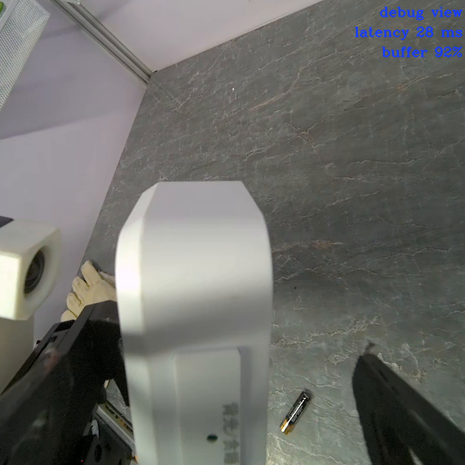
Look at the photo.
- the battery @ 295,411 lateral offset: Right: 9.0 cm.
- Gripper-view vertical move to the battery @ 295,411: Down.
